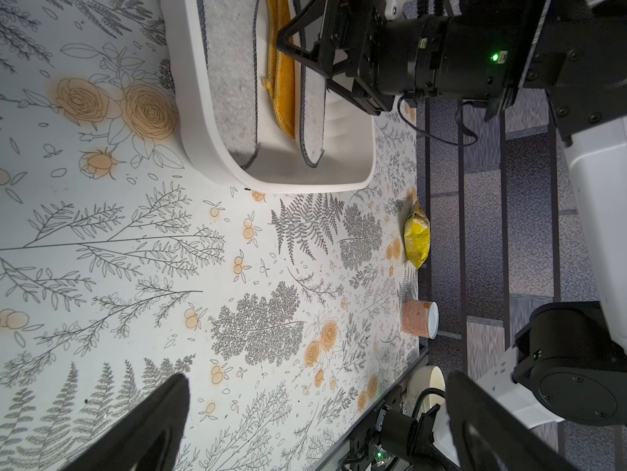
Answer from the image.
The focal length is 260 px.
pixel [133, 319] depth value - 198 millimeters
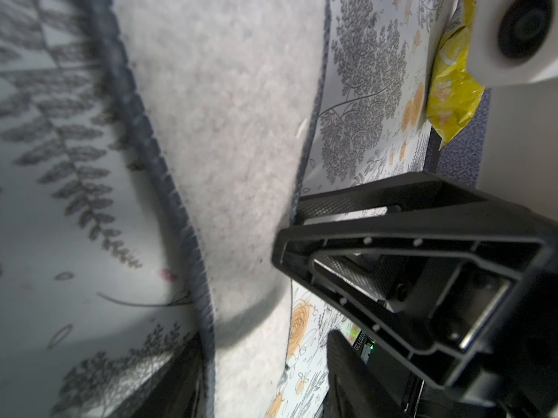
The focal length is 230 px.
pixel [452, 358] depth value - 91 millimeters
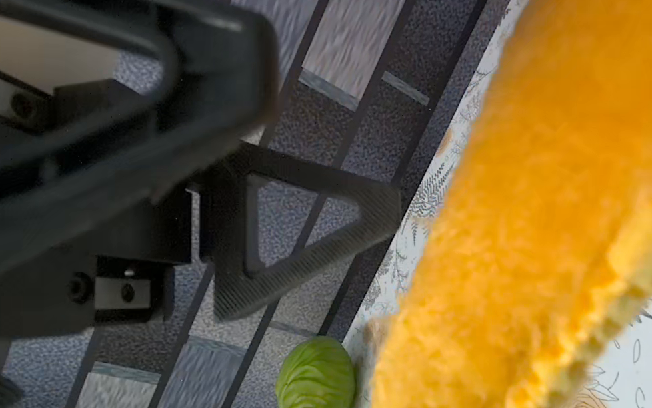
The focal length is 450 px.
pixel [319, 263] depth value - 158 millimeters
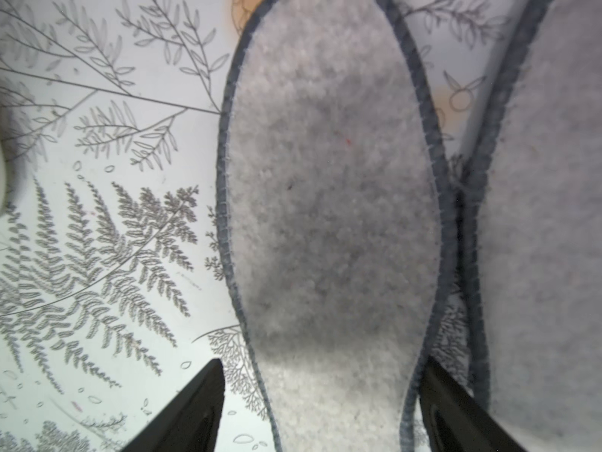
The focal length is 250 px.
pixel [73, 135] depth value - 113 millimeters
